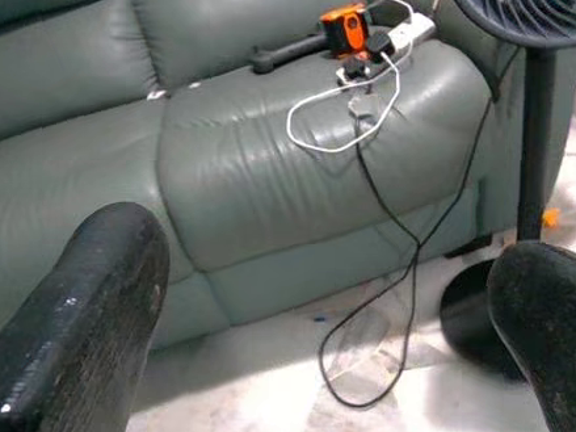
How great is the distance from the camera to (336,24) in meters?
1.058

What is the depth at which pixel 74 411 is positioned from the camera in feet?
0.205

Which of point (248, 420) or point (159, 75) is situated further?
point (159, 75)

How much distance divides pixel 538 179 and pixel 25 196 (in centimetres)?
83.1

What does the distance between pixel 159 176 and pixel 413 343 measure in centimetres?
55.7

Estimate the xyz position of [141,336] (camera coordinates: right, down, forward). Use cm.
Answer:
(-2.4, 2.0, 8.8)

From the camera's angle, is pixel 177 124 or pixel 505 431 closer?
pixel 505 431

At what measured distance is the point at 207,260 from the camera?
2.953 ft

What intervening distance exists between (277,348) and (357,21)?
0.664 m

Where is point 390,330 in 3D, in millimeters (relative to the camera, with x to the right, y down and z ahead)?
(200, 225, 1041)

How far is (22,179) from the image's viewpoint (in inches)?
38.63

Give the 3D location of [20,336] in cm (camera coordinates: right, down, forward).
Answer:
(-3.1, 1.4, 6.2)

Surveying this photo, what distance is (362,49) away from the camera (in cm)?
105.3

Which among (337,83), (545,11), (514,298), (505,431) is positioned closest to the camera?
(514,298)

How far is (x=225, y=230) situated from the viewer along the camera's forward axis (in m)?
0.863

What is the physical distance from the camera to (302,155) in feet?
2.771

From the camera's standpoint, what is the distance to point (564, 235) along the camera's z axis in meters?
1.131

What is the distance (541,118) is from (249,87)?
563 mm

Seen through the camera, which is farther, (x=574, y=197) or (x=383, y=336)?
(x=574, y=197)

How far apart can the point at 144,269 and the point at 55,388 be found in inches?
1.24

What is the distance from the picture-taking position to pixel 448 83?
85.3 cm

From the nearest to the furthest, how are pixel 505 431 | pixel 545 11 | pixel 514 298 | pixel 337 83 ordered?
1. pixel 514 298
2. pixel 545 11
3. pixel 505 431
4. pixel 337 83
